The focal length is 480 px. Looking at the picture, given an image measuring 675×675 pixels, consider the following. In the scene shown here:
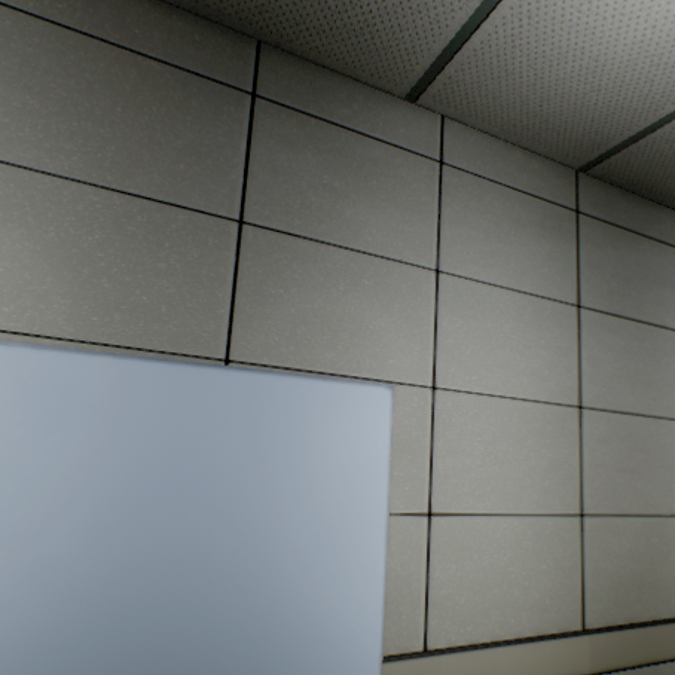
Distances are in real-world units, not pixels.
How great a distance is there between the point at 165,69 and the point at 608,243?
2.15 metres

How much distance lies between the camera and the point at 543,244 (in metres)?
2.27

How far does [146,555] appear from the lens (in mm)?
1211

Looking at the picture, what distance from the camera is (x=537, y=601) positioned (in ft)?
6.15

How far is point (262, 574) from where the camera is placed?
50.7 inches

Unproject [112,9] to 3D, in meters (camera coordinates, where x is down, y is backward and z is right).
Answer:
(-1.05, -1.66, -0.73)

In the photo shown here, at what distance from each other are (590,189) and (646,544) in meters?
1.78

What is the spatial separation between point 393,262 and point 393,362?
0.40 m

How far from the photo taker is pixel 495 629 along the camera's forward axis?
5.81 ft

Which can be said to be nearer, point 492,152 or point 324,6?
point 324,6

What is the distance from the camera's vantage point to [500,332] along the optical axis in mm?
2065

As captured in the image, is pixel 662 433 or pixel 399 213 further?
pixel 662 433

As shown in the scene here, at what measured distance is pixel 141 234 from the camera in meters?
1.54

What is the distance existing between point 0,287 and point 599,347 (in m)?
2.42

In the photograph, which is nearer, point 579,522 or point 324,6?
point 324,6

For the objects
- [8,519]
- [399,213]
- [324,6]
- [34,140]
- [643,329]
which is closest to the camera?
[8,519]

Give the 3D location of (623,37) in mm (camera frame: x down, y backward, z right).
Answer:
(-1014, -1717, 981)

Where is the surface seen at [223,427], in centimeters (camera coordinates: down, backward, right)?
(26, -134, -32)

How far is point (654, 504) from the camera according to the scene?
7.42 feet

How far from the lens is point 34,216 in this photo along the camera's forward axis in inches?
56.4

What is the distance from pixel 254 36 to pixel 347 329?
1.10m

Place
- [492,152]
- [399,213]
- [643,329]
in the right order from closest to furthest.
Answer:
[399,213], [492,152], [643,329]

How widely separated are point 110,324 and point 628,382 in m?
2.33
